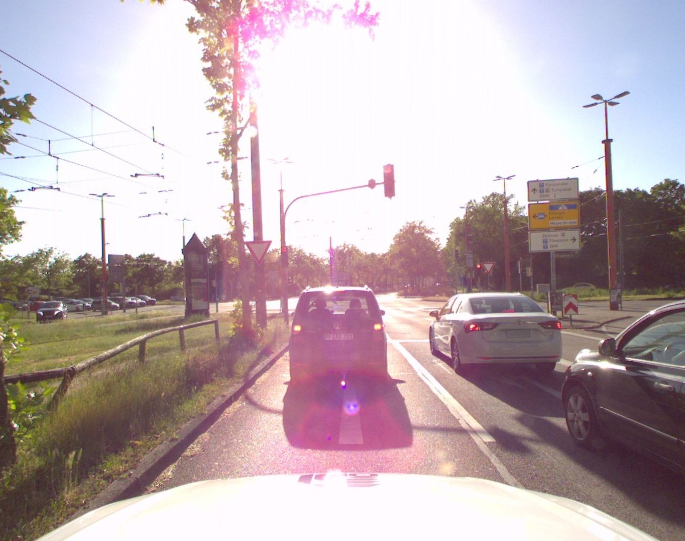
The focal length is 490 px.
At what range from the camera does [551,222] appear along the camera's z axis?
22.4 metres

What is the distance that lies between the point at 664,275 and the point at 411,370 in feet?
222

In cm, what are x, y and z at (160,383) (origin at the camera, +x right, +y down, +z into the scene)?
(-254, 156, 668)

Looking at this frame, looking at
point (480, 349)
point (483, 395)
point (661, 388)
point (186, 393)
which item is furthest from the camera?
point (480, 349)

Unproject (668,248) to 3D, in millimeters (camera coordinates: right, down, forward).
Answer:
(39794, -2497, 60820)

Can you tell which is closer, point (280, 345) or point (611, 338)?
point (611, 338)

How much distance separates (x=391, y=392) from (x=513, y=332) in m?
2.45

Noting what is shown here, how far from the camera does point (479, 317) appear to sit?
831 cm

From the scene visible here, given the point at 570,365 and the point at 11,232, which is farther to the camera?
the point at 11,232

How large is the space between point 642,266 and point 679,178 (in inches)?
507

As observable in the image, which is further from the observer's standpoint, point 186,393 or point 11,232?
point 11,232

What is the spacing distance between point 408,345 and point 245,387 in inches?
269

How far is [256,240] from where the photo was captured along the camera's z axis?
1471 cm

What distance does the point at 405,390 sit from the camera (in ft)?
24.8

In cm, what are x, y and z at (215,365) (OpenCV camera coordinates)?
(-228, 169, 859)

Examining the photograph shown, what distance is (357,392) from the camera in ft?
24.3

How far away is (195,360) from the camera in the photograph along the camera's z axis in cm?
880

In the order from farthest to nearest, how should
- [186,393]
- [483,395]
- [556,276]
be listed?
[556,276]
[483,395]
[186,393]

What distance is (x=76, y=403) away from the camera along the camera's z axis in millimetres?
4758

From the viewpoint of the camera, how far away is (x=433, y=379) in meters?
8.20

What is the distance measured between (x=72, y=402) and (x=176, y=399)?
113 centimetres

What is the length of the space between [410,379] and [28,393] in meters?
5.88

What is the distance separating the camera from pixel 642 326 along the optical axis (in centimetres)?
422
